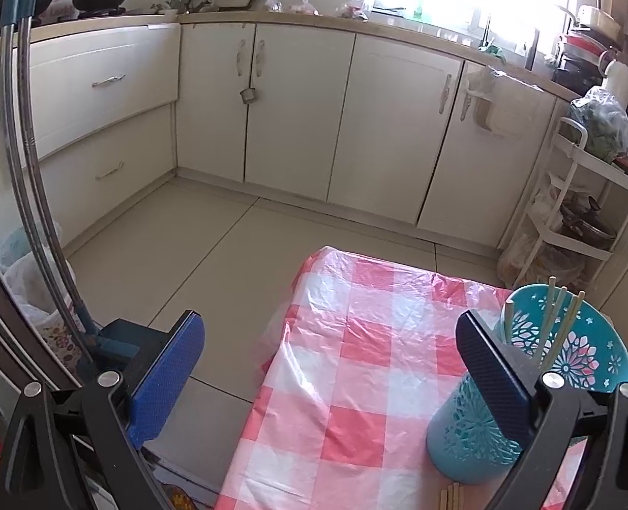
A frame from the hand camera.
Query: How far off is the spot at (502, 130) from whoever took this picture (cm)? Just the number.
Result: 78.2
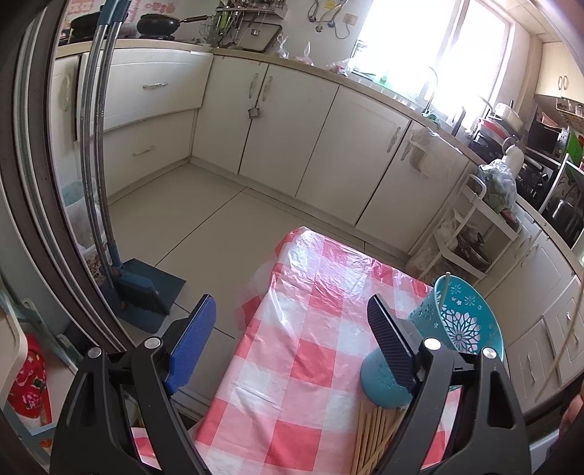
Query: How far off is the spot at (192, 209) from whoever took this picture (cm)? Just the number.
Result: 103.3
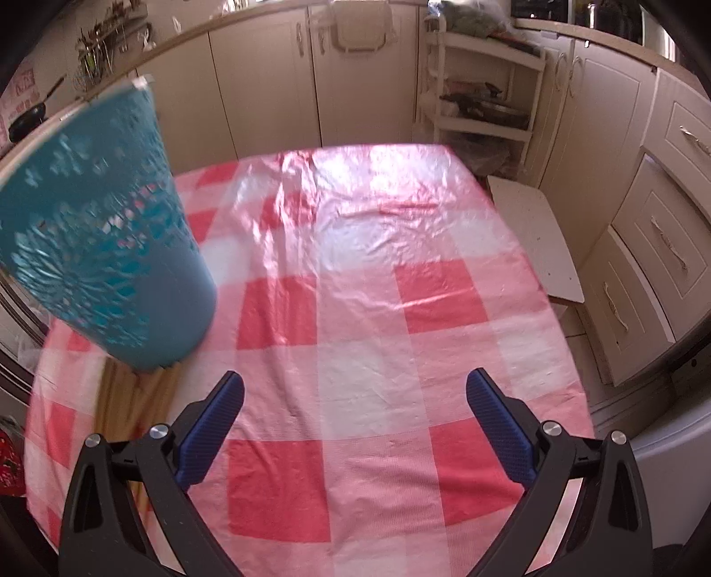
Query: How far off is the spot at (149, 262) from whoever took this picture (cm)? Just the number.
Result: 10.6
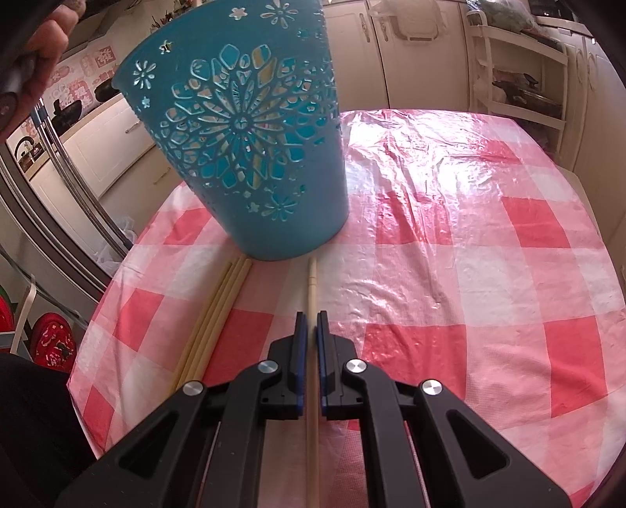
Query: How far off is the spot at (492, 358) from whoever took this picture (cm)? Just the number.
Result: 8.8
